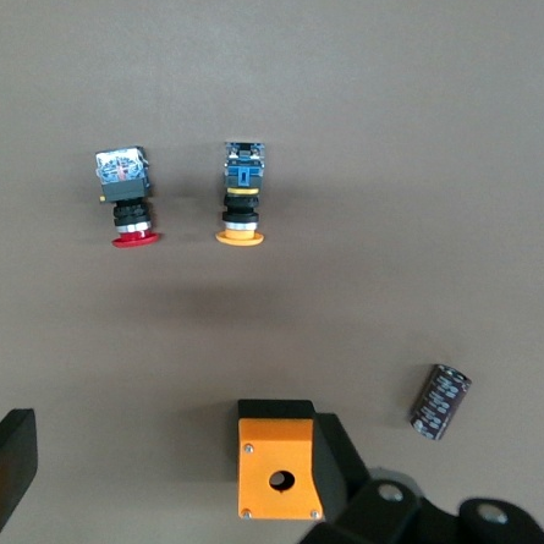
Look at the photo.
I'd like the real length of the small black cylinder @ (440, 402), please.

65 mm.

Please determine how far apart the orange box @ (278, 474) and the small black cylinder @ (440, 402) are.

158 mm.

